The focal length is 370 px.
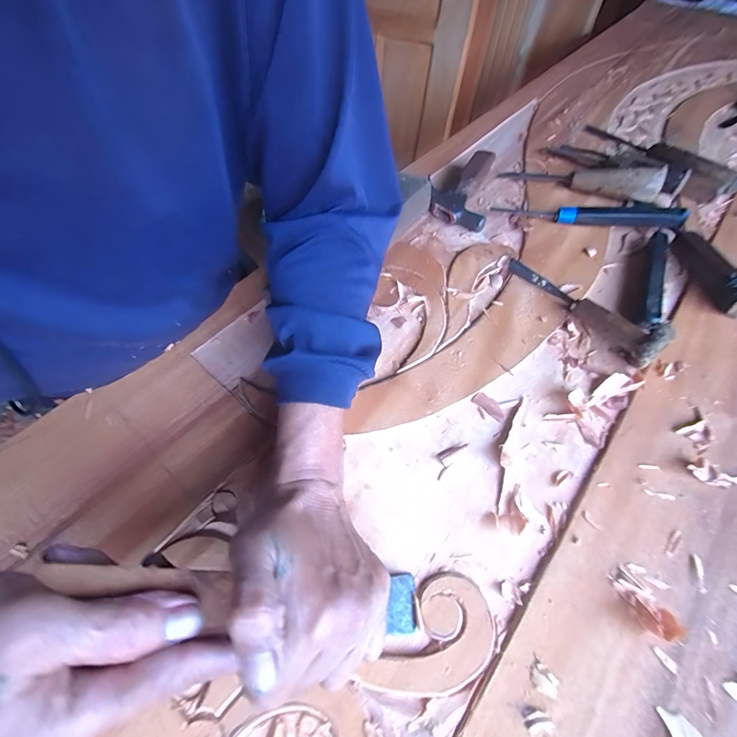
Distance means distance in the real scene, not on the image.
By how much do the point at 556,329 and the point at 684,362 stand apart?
4.66 inches

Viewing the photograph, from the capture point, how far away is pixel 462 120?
53.00 inches

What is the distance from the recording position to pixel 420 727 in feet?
0.728

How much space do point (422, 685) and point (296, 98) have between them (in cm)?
36.3

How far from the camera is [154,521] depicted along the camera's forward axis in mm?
285

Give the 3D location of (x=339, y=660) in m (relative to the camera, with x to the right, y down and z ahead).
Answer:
(-0.016, 0.162, 0.205)

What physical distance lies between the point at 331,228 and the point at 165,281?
13.3 centimetres

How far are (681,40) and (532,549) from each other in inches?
48.19

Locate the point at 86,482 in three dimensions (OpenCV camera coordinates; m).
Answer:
(-0.231, 0.093, 0.303)

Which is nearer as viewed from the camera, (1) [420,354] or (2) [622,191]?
(1) [420,354]

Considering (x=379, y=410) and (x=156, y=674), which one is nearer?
(x=156, y=674)

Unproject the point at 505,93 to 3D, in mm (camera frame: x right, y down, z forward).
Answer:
(478, -959, 1293)

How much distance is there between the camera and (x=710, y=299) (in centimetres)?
40.6

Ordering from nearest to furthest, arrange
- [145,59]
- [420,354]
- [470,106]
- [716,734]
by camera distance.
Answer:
[145,59] → [716,734] → [420,354] → [470,106]

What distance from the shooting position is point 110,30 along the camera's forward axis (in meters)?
0.147

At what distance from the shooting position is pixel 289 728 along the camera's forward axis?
222 millimetres

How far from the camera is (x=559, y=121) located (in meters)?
0.647

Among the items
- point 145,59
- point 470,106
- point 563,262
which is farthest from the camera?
point 470,106

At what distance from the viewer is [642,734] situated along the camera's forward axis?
0.708 ft

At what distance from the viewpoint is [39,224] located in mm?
183

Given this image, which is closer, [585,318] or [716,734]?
[716,734]

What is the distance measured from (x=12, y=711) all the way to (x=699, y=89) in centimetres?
116.8

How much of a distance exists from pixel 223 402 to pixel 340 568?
19.7cm
